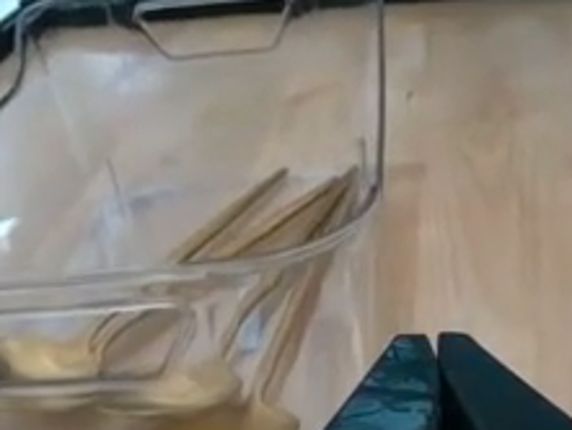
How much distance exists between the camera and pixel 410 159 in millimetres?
460

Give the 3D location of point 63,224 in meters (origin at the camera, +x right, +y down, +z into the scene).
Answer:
(-0.117, 0.005, 0.454)

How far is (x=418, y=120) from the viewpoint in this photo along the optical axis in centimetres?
49.8

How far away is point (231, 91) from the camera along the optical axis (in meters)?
0.585

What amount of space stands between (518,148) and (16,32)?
0.451 m

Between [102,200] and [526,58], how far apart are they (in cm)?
29.5

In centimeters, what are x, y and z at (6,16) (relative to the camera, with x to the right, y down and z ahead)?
(-23.6, -16.7, 73.5)

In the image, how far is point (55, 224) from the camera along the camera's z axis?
455 millimetres

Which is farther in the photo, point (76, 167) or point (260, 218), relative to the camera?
point (76, 167)

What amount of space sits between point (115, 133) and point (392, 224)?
0.224 metres

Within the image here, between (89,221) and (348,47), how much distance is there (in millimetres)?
267

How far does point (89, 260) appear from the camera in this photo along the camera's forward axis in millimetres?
416

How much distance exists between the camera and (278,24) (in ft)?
2.308

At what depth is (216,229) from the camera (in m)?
0.416

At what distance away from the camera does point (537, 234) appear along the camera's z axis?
0.378 metres

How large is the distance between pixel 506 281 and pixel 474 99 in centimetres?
19.2

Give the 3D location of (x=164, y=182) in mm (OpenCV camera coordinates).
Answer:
(-67, -18, 480)

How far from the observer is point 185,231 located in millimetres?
430

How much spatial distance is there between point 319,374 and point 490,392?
236 mm
